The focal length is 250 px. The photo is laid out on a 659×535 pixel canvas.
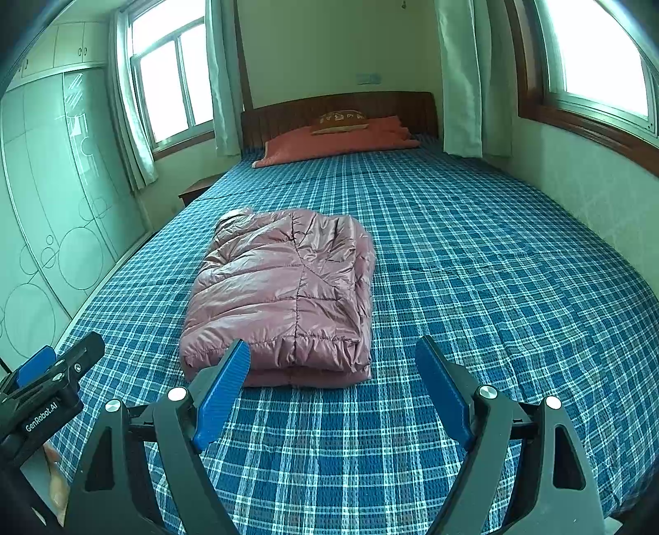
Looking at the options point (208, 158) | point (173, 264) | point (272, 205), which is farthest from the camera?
point (208, 158)

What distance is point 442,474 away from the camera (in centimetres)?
19.5

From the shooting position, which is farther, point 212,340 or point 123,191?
point 123,191

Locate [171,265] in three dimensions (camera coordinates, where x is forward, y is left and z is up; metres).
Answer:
(0.614, 0.456, 0.023)

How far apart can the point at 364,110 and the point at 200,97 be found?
1659 mm

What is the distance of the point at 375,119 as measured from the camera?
1.693 metres

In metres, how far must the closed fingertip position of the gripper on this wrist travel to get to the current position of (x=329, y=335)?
0.168

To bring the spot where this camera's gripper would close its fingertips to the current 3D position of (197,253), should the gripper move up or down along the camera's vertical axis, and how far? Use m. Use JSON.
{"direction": "up", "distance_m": 0.095}

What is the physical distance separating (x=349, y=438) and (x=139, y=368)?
37.7 cm

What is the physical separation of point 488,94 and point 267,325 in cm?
132.0

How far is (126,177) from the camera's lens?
202.9 cm

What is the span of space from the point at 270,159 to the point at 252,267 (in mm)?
1403

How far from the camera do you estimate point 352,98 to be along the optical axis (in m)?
1.794

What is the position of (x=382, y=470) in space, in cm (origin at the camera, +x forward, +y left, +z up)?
(21.4, -5.3, -21.5)

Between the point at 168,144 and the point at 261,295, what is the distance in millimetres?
2832

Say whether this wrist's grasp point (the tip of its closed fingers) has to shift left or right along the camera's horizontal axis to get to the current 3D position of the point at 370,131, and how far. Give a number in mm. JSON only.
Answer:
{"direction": "right", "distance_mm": 255}

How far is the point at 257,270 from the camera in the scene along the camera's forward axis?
42.2 centimetres

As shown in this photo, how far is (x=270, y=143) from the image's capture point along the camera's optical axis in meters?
1.728

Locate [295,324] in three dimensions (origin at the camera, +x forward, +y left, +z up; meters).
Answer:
(0.310, 0.048, -0.062)

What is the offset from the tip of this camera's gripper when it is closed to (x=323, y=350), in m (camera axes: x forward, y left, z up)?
(0.149, 0.013, -0.050)

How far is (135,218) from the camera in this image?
229.0 cm

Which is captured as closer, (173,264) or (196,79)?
(173,264)

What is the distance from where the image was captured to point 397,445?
236 mm

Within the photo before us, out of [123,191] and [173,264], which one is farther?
[123,191]

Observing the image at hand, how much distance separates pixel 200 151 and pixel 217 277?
237.5 centimetres

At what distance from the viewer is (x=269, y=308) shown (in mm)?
339

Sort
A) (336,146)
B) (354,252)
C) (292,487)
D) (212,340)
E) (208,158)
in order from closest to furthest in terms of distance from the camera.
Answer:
(292,487) < (212,340) < (354,252) < (336,146) < (208,158)
